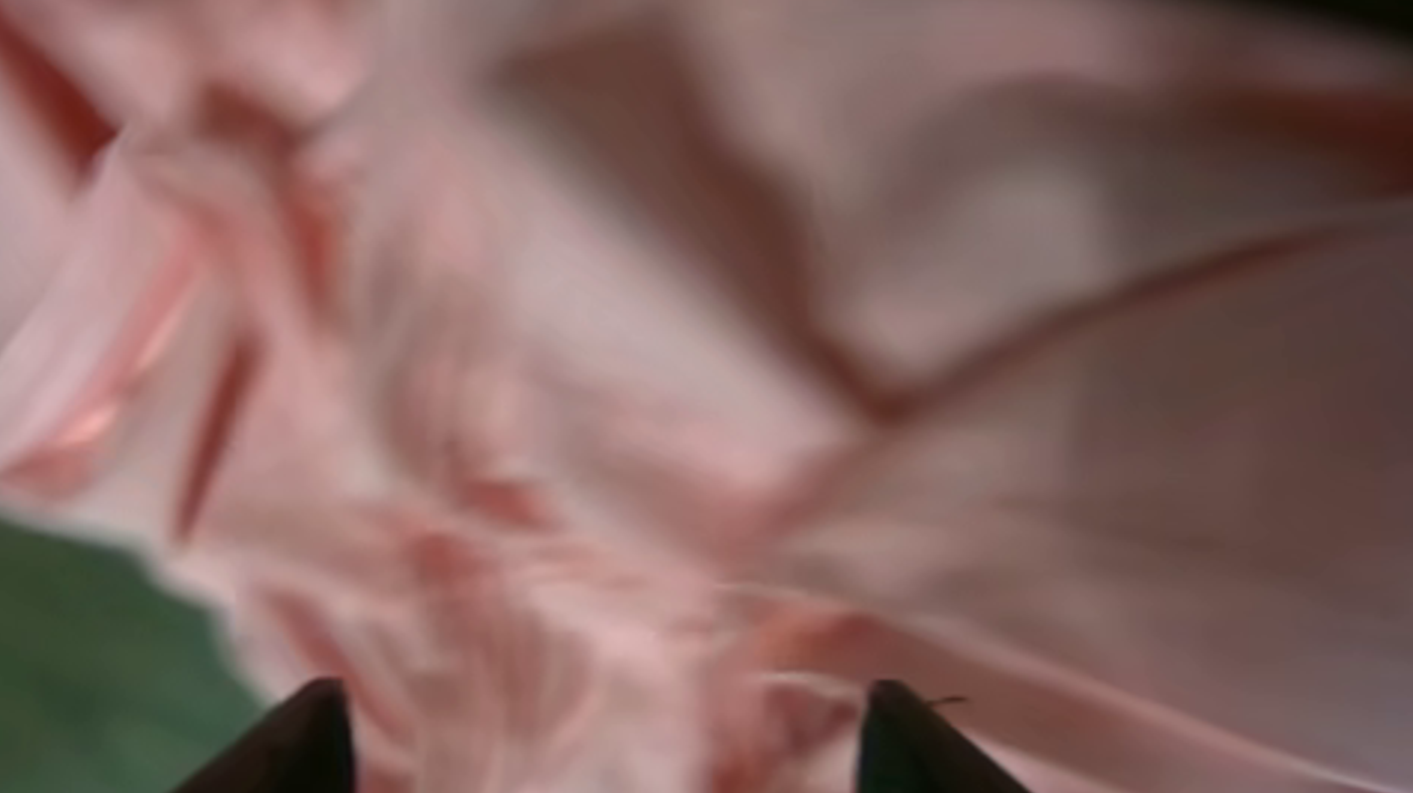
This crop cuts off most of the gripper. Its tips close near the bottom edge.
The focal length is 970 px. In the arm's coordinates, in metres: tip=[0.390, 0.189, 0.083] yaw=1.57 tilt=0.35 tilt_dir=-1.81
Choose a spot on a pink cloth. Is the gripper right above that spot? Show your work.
Pink cloth: pixel (699, 299)
Spot straight below the gripper: (751, 487)
Error right in the picture: about -0.007 m
Error up in the picture: about 0.032 m
Picture right, in the arm's axes = (cos(yaw), sin(yaw)) = (cos(1.57), sin(1.57)) = (0.001, 1.000)
Picture up, in the arm's axes = (-sin(yaw), cos(yaw)) = (-1.000, 0.001)
Move = error right * picture right + error up * picture up = -0.007 * (0.001, 1.000) + 0.032 * (-1.000, 0.001) = (-0.032, -0.007) m
Goal = tip + move = (0.390, 0.189) + (-0.032, -0.007) = (0.358, 0.182) m
Distance to move = sqrt((-0.032)^2 + (-0.007)^2) = 0.033 m
Lined up (within 0.02 m)? 0.033 >= 0.02, so no
